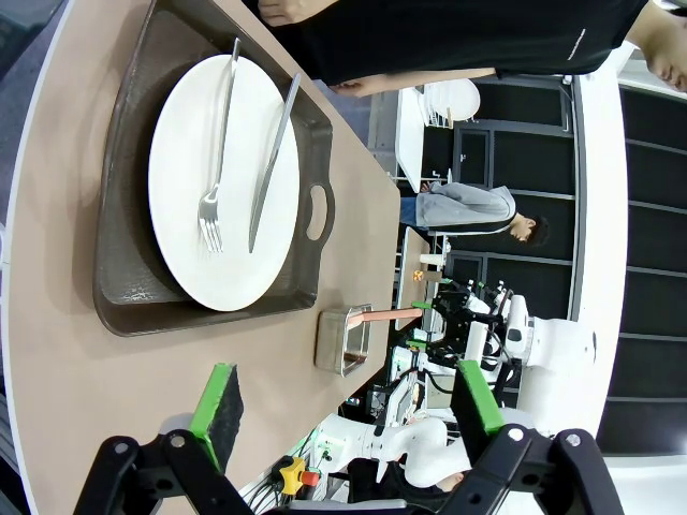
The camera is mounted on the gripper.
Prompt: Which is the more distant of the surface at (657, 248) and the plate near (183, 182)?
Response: surface at (657, 248)

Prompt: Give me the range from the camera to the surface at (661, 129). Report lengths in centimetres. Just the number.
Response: 327.5

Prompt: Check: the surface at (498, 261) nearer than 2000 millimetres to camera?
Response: nope

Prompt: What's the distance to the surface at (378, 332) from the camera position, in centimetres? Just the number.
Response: 112.9

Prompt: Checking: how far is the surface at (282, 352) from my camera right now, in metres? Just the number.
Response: 0.555

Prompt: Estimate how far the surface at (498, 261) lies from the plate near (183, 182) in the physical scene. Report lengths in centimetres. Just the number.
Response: 432.3

